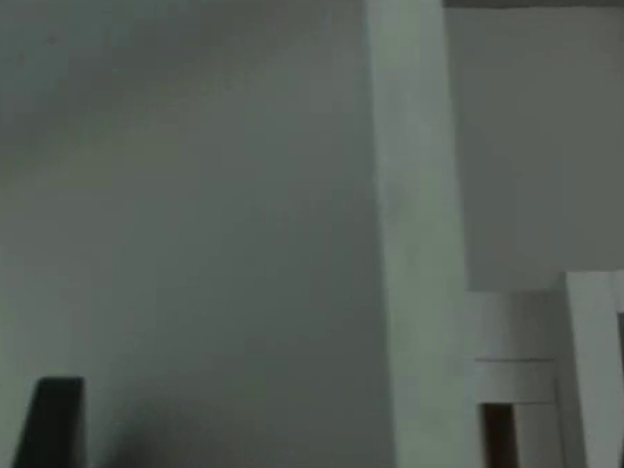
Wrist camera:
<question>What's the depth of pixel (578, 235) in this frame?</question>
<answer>about 34.0 in</answer>
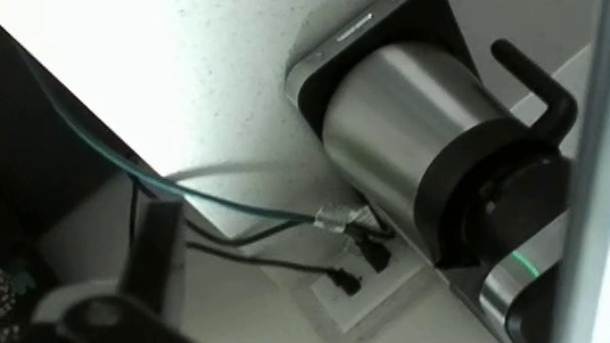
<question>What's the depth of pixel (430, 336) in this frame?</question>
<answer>about 35.0 in</answer>
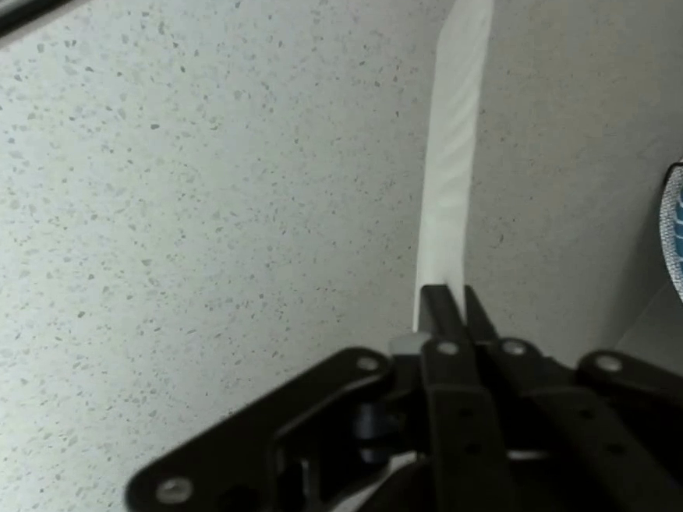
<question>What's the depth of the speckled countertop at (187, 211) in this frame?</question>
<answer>about 11.8 in</answer>
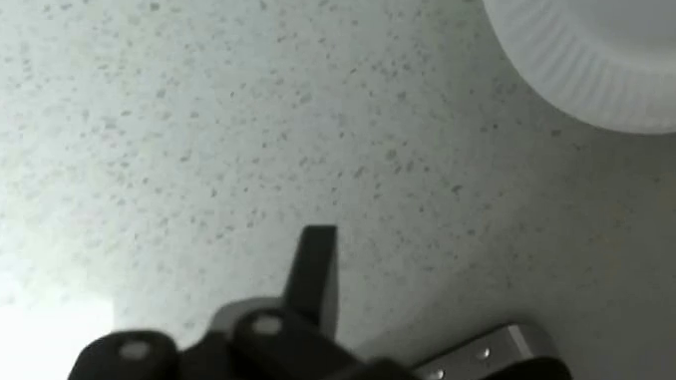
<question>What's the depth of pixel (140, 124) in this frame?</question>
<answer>about 12.0 in</answer>
